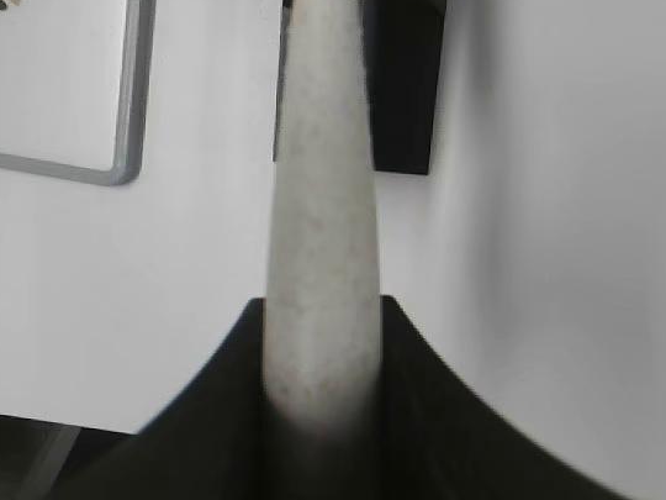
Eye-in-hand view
Input: what is distance of the point at (551, 225) to the camera
Output: 30.3 cm.
Input: Give me the depth of the point at (180, 310).
Output: 33.6 cm.
Input: With the point at (281, 326) as zero, what's the depth of the point at (412, 258)?
Output: 23.0 cm.
Input: What's the camera depth reading for the point at (89, 206)?
Output: 32.9 cm.
Input: From where this photo was taken, how far away is the point at (649, 233)?
Output: 29.8 cm.
Input: does the point at (156, 37) exceed 50 cm in distance from the camera
Answer yes or no.
Output: No.
